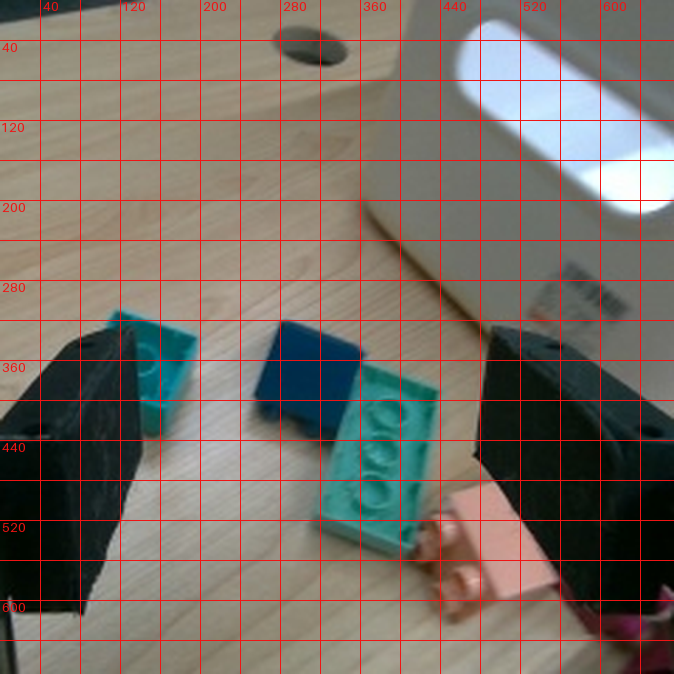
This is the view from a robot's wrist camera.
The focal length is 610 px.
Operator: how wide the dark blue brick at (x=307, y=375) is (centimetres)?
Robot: To grasp the dark blue brick at (x=307, y=375), the gripper must open about 3.0 centimetres.
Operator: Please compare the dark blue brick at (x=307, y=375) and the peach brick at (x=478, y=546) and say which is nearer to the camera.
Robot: The dark blue brick at (x=307, y=375) and the peach brick at (x=478, y=546) differ in depth, and the closer of them is the peach brick.
